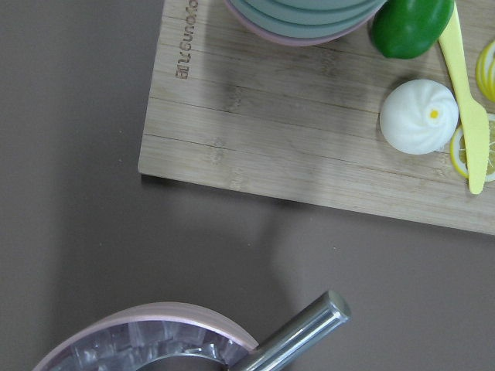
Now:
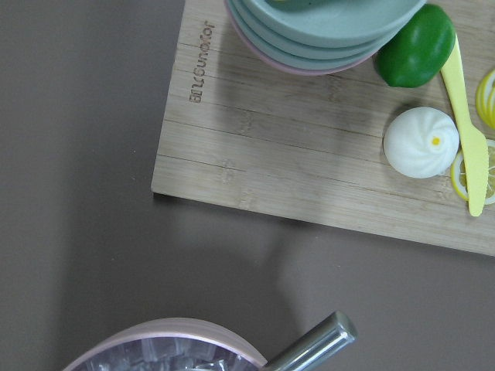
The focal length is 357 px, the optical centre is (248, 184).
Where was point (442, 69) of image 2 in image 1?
[439, 38]
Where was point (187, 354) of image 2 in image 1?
[176, 338]
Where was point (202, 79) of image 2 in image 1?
[188, 53]
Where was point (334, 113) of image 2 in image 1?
[328, 87]
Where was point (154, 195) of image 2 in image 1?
[141, 176]
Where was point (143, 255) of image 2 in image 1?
[132, 239]
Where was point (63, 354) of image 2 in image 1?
[52, 342]
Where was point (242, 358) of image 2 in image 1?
[233, 342]
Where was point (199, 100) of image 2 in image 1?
[186, 75]
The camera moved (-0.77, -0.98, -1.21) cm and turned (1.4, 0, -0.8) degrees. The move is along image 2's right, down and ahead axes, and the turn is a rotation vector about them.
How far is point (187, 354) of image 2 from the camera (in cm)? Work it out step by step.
Same point in image 1: (176, 338)
Lens distortion: small
With the camera's turn undone = (176, 338) rotated by (-1.4, 0, 0.8) degrees = (173, 347)
Shift in x = 173 - 187 = -14 px
Pixels from centre = 173 - 248 = -75 px
Depth = (focal length · move right - pixels from centre · move ahead) / shift = (357 · (-0.77) - (-75) · (-1.21)) / (-14) = (-274.89 - 90.75) / (-14) = -365.64 / (-14) = 26.1 cm
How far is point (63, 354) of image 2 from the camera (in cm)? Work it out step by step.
Same point in image 1: (52, 342)
Lens distortion: small
With the camera's turn undone = (52, 342) rotated by (-1.4, 0, 0.8) degrees = (48, 350)
Shift in x = 48 - 63 = -15 px
Pixels from centre = 48 - 248 = -200 px
Depth = (focal length · move right - pixels from centre · move ahead) / shift = (357 · (-0.77) - (-200) · (-1.21)) / (-15) = (-274.89 - 242) / (-15) = -516.89 / (-15) = 34.5 cm
